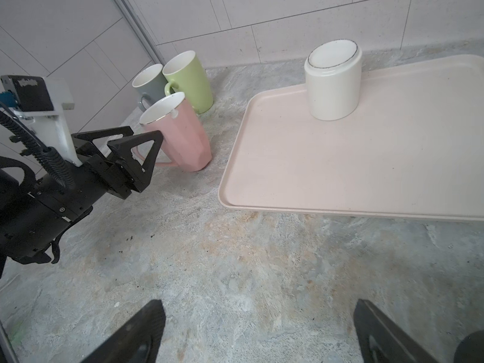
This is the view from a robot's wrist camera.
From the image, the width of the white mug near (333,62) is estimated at 3.3 in.
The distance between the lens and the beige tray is 10.7 in.
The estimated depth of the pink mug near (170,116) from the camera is 12.0 in.
